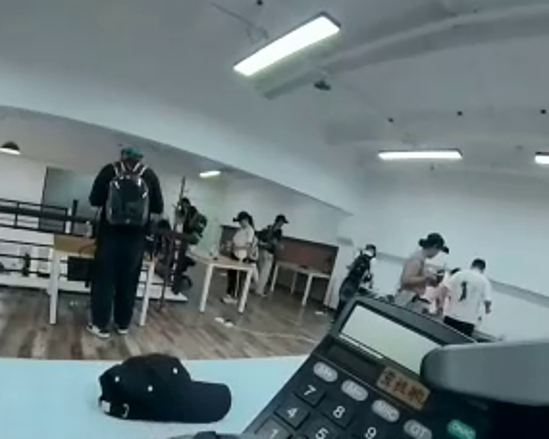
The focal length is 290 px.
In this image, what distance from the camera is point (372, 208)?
19.164 feet

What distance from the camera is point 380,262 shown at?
5.392 metres

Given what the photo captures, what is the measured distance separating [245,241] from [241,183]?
3669 mm

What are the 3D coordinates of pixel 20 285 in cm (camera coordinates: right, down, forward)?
(-292.8, 62.6, 252.4)

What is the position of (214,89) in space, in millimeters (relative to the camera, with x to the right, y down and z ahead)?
(-779, -1860, 4056)

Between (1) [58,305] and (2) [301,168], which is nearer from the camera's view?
(1) [58,305]

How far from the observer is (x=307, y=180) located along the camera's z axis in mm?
5305

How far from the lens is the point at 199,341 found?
260.5 cm

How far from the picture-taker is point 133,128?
3402 mm

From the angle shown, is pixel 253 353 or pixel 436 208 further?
pixel 436 208

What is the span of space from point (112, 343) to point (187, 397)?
6.718 feet

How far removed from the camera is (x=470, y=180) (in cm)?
468.9

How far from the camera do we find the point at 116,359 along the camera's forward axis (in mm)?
1783

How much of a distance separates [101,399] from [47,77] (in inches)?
148.04

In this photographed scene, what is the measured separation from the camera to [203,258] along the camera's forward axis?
3.862m

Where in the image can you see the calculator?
(384, 391)

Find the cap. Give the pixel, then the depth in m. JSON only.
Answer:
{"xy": [162, 387], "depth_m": 0.444}

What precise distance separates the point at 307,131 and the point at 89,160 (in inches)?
202.27

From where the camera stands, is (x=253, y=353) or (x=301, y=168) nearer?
(x=253, y=353)
